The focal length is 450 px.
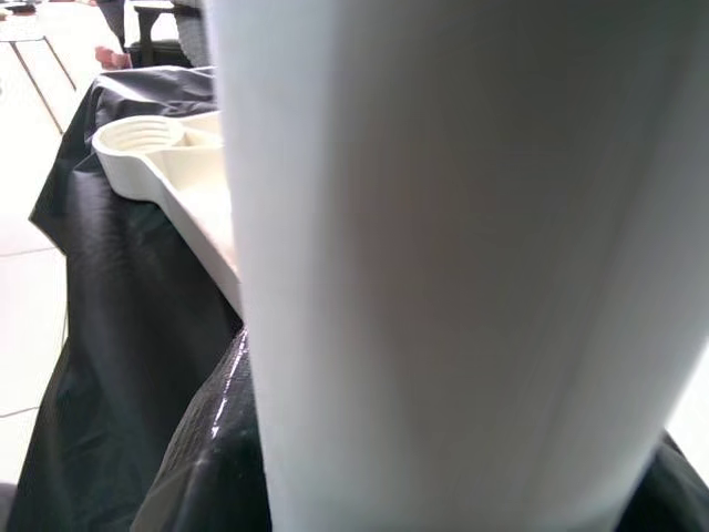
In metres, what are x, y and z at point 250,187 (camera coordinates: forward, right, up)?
(0.054, -0.013, 0.009)

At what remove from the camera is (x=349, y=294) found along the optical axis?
0.167ft

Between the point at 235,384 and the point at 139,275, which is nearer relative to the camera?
the point at 235,384

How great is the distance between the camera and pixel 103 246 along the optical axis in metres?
0.249

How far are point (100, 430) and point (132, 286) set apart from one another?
0.256ft

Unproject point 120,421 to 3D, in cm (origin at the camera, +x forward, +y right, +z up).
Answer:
(17.7, -9.4, -6.5)

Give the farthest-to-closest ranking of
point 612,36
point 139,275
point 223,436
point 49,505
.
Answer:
1. point 139,275
2. point 49,505
3. point 223,436
4. point 612,36

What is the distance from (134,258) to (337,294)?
227mm

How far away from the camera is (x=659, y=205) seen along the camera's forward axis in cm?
4.6

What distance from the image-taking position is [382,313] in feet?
0.165

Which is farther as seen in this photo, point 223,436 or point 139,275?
point 139,275

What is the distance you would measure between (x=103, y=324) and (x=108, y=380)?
3.3cm

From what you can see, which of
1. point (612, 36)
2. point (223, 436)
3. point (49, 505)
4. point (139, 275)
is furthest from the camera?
point (139, 275)

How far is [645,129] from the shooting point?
4.2cm

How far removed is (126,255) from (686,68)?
25.8 centimetres

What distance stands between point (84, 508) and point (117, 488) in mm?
11

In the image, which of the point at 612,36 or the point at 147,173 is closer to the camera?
the point at 612,36

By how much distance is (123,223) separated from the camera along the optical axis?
266mm

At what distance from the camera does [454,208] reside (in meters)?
0.045

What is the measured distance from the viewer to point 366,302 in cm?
5.0

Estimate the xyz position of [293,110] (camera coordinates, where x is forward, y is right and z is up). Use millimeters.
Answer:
(47, -7, 16)

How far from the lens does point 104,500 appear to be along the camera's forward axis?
156 mm

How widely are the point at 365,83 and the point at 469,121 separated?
0.011 metres
